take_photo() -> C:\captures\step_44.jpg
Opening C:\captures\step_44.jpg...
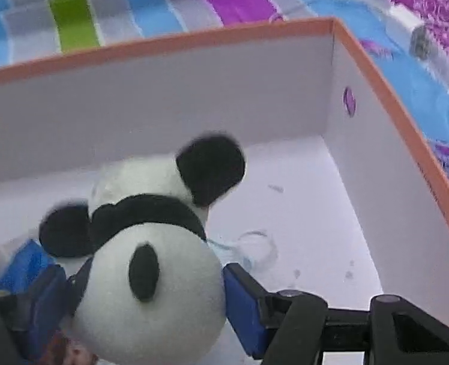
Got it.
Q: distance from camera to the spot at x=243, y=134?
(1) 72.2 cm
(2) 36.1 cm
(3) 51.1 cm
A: (2) 36.1 cm
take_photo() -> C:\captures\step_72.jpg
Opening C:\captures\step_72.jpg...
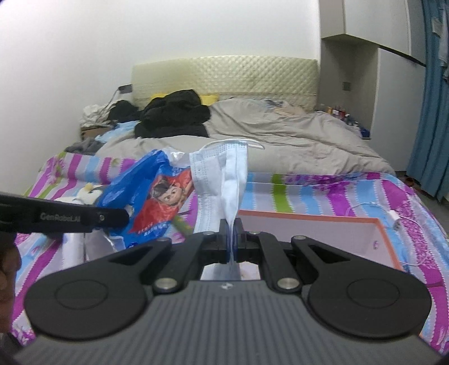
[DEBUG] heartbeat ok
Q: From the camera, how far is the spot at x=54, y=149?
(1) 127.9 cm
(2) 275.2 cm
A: (1) 127.9 cm
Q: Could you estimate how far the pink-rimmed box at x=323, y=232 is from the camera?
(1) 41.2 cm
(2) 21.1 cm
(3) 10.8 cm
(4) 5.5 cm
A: (1) 41.2 cm
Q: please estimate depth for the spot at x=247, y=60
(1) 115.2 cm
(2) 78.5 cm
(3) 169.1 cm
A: (3) 169.1 cm
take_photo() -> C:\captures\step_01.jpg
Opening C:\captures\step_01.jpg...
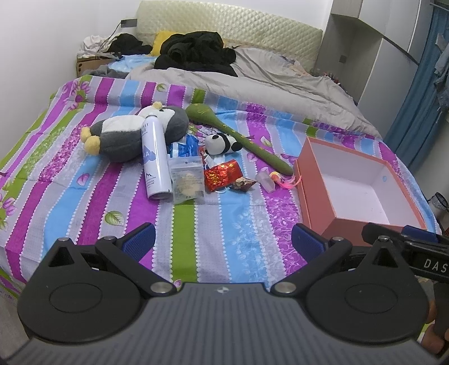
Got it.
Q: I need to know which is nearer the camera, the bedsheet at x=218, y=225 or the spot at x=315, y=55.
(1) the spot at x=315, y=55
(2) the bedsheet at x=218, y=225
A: (2) the bedsheet at x=218, y=225
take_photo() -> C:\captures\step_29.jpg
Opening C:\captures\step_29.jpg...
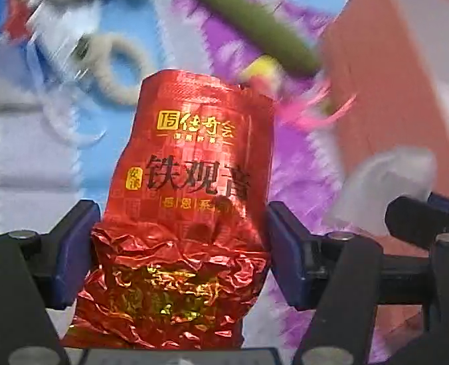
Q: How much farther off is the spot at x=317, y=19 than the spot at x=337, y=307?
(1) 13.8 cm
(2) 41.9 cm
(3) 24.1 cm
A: (2) 41.9 cm
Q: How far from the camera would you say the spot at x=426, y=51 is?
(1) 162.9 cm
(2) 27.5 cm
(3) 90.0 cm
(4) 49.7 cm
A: (4) 49.7 cm
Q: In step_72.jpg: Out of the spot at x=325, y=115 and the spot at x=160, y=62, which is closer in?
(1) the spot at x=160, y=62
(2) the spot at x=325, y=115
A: (2) the spot at x=325, y=115
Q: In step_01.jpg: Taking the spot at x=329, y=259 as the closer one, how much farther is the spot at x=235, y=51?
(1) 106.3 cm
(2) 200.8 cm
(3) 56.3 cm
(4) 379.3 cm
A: (1) 106.3 cm
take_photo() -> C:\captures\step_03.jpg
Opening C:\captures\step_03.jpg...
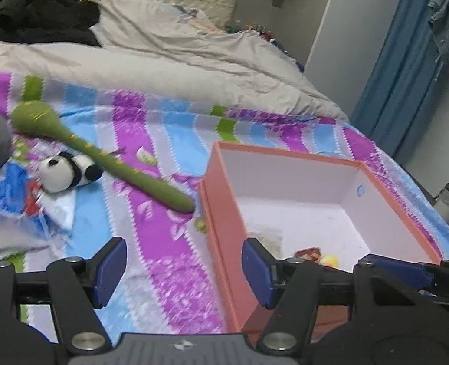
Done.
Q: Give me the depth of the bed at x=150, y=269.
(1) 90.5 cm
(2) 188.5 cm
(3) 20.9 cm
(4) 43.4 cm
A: (4) 43.4 cm
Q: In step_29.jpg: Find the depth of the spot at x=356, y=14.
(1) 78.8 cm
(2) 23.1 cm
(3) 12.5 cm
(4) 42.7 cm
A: (4) 42.7 cm
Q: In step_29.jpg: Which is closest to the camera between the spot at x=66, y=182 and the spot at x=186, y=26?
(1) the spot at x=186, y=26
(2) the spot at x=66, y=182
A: (2) the spot at x=66, y=182
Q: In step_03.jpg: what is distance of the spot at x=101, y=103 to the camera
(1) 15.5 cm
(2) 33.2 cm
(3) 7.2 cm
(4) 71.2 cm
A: (4) 71.2 cm
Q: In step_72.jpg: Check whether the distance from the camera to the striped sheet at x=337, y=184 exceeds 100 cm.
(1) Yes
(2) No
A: (2) No
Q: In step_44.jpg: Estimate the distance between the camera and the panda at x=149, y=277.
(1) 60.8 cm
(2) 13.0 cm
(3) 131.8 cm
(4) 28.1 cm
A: (2) 13.0 cm
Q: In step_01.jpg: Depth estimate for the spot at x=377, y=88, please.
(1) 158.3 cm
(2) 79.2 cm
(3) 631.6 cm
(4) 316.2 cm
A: (1) 158.3 cm
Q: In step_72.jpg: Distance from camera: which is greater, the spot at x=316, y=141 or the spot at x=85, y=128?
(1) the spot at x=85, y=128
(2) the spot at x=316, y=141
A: (1) the spot at x=85, y=128
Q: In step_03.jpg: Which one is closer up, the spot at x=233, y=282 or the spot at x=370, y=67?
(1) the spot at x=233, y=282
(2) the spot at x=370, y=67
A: (1) the spot at x=233, y=282
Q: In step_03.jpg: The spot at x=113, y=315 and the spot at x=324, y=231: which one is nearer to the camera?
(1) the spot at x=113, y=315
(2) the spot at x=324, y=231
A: (1) the spot at x=113, y=315
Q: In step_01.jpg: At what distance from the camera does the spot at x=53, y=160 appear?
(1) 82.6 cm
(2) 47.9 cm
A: (2) 47.9 cm
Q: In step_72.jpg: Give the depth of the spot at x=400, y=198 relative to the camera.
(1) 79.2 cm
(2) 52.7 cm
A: (2) 52.7 cm
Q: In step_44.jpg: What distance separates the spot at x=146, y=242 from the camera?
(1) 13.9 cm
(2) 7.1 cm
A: (1) 13.9 cm
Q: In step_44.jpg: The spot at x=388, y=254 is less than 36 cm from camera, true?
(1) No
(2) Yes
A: (2) Yes
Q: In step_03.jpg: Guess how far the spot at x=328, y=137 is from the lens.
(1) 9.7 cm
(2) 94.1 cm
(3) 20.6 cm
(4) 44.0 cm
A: (2) 94.1 cm
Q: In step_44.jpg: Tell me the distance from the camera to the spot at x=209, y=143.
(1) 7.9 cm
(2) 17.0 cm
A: (2) 17.0 cm
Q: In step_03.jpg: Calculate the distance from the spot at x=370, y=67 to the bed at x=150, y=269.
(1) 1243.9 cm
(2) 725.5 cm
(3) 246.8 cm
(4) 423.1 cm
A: (3) 246.8 cm
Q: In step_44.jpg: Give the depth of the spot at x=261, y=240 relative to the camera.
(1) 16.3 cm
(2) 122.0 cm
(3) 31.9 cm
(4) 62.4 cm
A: (3) 31.9 cm
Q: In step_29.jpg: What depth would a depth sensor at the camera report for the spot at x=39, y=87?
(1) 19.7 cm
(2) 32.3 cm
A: (2) 32.3 cm
